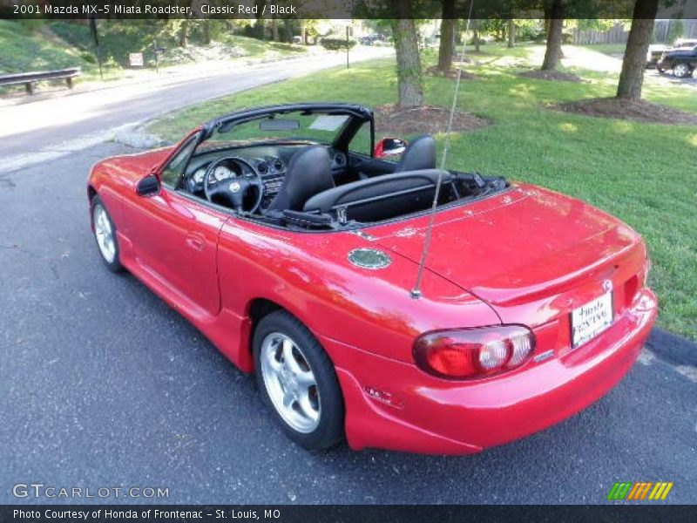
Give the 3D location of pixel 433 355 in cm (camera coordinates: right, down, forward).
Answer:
(31, 34, 202)

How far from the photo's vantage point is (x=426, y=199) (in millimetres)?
3184

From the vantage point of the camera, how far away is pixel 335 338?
2.26 m

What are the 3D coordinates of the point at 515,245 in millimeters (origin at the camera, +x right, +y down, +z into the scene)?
(754, -73, 2520)

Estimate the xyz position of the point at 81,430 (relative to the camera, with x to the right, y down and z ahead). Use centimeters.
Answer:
(-134, 85, 280)

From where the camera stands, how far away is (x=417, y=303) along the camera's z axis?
208 cm

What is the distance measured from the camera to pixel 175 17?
116 ft

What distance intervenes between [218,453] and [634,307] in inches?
83.1

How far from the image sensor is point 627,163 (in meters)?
7.53

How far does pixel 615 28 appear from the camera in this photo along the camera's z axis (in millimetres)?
44250

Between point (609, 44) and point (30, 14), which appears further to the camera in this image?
point (609, 44)

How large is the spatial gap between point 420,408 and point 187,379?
1664mm

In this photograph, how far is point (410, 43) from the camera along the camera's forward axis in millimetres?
10016

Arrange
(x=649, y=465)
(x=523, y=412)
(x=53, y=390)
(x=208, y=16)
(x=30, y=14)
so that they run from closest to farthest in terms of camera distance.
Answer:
1. (x=523, y=412)
2. (x=649, y=465)
3. (x=53, y=390)
4. (x=30, y=14)
5. (x=208, y=16)

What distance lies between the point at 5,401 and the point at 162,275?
3.68 feet

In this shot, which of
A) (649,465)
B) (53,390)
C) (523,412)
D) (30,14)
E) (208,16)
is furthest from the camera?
(208,16)

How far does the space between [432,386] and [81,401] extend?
6.66 feet

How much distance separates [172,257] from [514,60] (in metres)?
26.8

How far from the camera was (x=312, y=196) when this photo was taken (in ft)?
9.84

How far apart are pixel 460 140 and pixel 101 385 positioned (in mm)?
7097

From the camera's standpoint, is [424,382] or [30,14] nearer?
[424,382]

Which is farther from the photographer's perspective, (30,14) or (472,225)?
(30,14)

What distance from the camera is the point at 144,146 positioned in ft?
31.7
